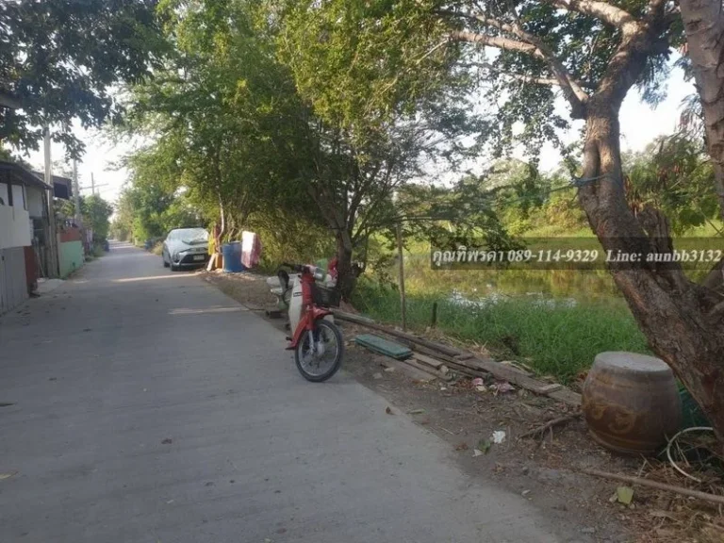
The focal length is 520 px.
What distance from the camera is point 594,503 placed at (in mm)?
2926

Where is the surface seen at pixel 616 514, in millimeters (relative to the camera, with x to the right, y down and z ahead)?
(1380, 1319, 2818)

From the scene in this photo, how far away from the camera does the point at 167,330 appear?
26.0ft

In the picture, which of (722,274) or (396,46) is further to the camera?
(396,46)

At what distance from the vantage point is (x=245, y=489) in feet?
10.3

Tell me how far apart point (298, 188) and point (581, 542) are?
862 cm

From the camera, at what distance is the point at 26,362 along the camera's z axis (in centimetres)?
625

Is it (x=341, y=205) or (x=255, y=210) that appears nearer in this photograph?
(x=341, y=205)

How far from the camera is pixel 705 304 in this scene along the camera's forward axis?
3.17m

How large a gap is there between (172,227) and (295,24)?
2468 cm

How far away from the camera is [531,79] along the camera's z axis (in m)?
5.37

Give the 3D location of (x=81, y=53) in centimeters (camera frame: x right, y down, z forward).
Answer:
(-499, -388, 923)

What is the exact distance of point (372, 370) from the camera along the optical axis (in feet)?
18.5

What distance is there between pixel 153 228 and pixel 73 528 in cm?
4338

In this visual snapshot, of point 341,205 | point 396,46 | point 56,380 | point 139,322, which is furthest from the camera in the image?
point 341,205

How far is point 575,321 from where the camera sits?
8133 millimetres

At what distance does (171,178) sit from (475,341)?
12.7m

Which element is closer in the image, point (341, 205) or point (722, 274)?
point (722, 274)

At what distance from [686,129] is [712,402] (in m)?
4.29

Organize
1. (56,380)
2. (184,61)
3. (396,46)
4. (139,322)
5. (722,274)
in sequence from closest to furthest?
1. (722,274)
2. (56,380)
3. (396,46)
4. (139,322)
5. (184,61)

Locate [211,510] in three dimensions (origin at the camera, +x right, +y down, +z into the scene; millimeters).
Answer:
(-844, 1341, 2912)

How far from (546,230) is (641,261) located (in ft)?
55.0

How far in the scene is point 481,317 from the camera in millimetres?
8742
